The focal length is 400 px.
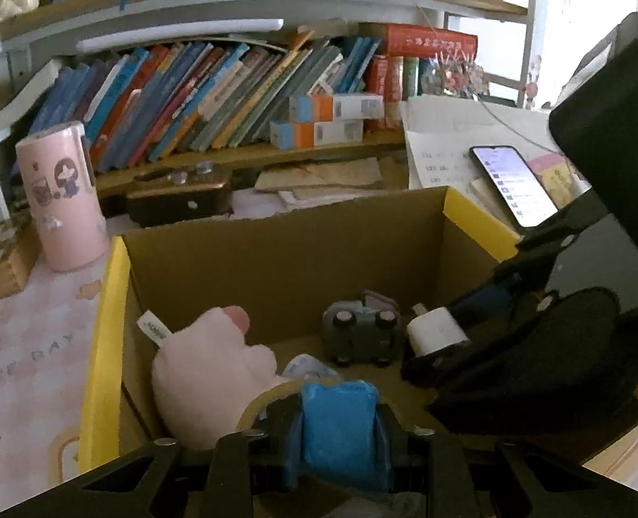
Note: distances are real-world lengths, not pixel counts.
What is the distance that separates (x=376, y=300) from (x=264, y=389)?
4.97 inches

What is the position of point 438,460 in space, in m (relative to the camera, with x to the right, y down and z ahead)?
(0.027, 0.045, 0.079)

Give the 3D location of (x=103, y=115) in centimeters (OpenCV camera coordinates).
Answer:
(-32.9, -23.0, 53.0)

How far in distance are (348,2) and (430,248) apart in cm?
61.6

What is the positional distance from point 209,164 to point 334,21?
38.6 centimetres

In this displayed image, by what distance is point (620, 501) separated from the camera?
5.0 centimetres

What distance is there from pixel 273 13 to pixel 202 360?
64.3cm

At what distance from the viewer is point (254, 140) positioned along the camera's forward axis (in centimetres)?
64.8

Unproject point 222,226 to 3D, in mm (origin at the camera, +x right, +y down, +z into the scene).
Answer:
(-59, -21, 246)

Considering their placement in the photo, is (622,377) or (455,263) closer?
(622,377)

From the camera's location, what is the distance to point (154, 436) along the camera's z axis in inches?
7.56

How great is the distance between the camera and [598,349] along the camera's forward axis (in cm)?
8.7

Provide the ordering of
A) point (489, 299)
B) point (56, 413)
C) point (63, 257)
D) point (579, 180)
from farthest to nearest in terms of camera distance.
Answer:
point (579, 180) → point (63, 257) → point (56, 413) → point (489, 299)

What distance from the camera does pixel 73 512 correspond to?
5.4 cm

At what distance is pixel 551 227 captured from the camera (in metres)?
0.173

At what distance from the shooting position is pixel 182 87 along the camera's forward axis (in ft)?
1.847

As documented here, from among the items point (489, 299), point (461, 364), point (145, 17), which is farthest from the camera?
point (145, 17)

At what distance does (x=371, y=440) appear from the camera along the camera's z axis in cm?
12.4

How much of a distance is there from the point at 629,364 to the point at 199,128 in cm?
64.3

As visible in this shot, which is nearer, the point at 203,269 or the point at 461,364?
the point at 461,364

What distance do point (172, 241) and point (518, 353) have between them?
0.662ft

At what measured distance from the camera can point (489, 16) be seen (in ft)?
2.169

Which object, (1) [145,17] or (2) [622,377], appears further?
(1) [145,17]
